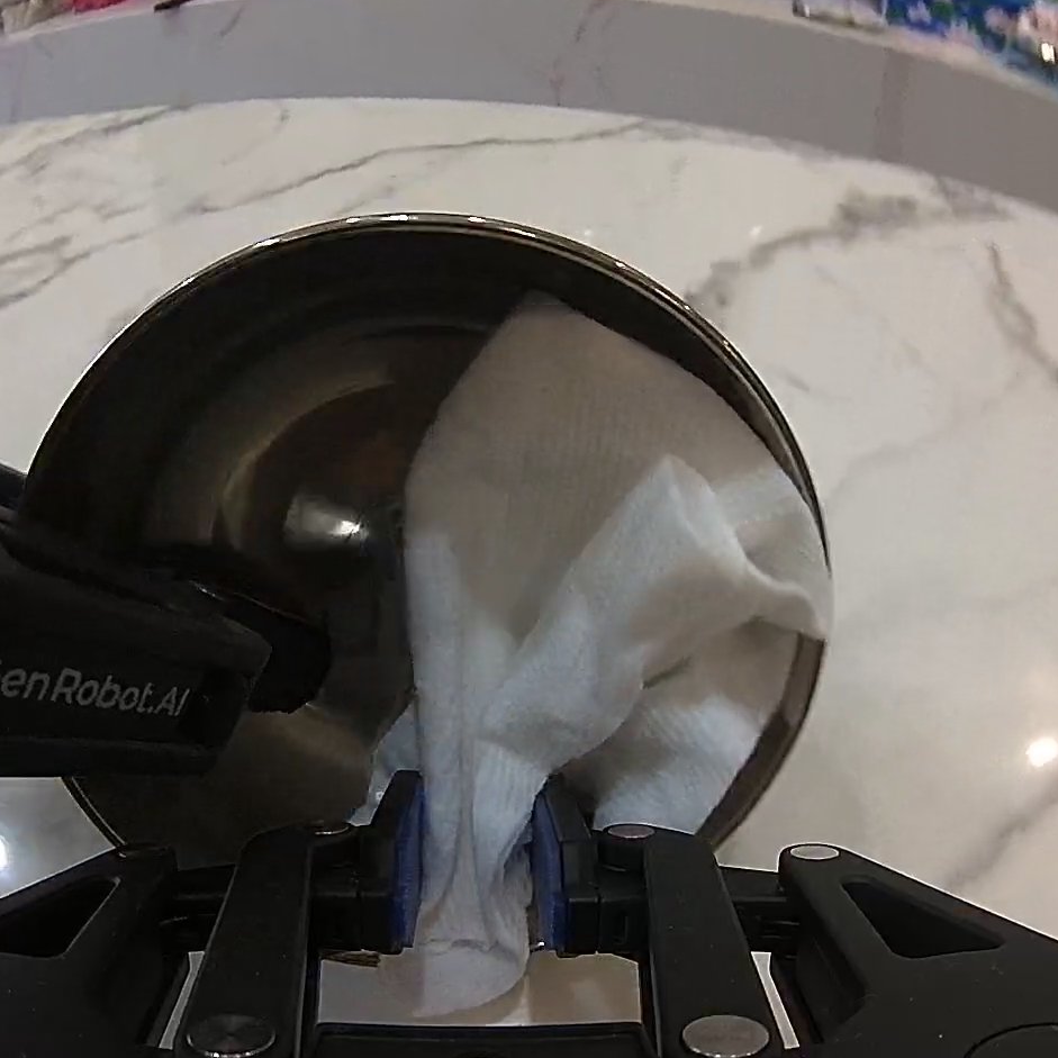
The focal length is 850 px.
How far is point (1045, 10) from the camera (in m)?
0.931
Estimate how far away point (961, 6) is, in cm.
103.0
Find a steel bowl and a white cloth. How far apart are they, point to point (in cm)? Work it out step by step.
Steel bowl: pixel (245, 437), depth ~ 12.1 cm
White cloth: pixel (613, 564), depth ~ 11.0 cm
Difference in the image plane ~ 5.6 cm
Depth difference = 12.1 - 11.0 = 1.1 cm
Total distance = sqrt(difference in the image plane**2 + depth difference**2) = sqrt(5.6**2 + 1.1**2) = 5.7 cm
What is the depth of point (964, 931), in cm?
6.9
